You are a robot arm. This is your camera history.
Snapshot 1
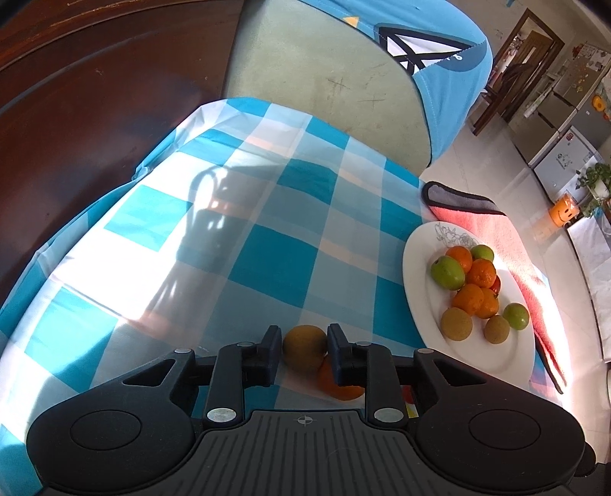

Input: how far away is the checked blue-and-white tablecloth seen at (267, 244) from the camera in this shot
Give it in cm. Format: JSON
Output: {"result_cm": 21.9}
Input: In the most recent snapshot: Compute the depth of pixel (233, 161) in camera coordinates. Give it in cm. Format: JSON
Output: {"result_cm": 26.6}
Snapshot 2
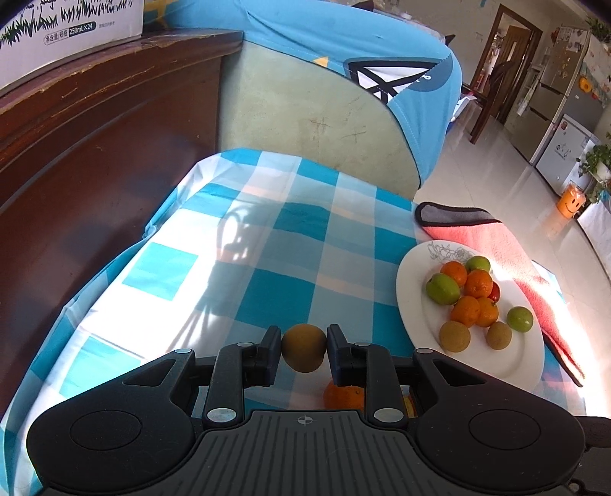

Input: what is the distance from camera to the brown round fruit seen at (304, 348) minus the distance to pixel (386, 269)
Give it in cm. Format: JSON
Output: {"result_cm": -15.1}
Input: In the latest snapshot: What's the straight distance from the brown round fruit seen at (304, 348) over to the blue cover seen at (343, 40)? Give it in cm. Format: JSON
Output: {"result_cm": 33.4}
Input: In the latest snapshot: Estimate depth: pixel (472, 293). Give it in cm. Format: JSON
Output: {"result_cm": 26.3}
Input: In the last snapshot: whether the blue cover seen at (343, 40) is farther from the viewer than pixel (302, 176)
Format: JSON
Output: {"result": false}
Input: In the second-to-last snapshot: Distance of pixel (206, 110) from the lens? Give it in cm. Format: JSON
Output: {"result_cm": 29.0}
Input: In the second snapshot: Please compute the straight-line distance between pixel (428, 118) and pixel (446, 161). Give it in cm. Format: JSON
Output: {"result_cm": 131.3}
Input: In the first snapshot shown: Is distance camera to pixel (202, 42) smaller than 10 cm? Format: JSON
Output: {"result": false}
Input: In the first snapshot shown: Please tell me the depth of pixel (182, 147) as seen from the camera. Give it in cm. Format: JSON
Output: {"result_cm": 25.6}
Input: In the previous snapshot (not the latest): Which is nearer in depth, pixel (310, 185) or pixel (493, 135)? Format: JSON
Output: {"result": "pixel (310, 185)"}
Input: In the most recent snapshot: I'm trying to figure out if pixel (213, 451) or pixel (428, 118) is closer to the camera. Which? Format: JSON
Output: {"result": "pixel (213, 451)"}
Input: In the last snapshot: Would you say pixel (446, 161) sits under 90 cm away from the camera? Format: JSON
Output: {"result": false}
